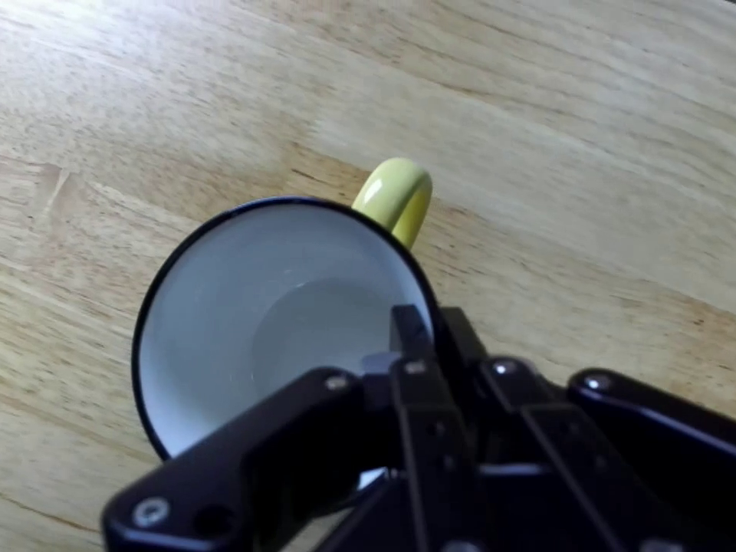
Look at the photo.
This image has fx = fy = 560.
Query: How much more distant from the viewpoint is the spot at pixel x=655, y=125 than the spot at pixel x=198, y=389? A rough figure will do. Reply in plain English.
Result: About 98 millimetres.
Query: Estimate depth: the spot at pixel x=637, y=109. A rough figure will do. Reply in plain English.
Result: Maybe 274 millimetres.
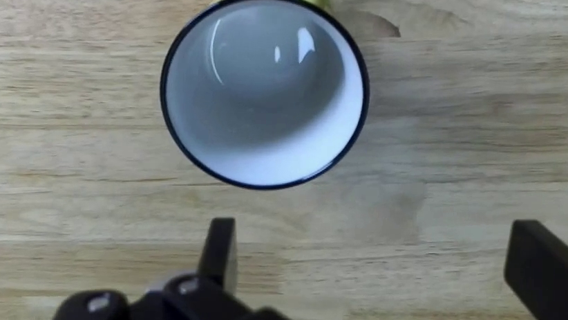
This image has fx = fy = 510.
Query: Estimate depth: the spot at pixel x=528, y=302. A rough figure will do. Reply in plain English.
Result: Maybe 146 millimetres.
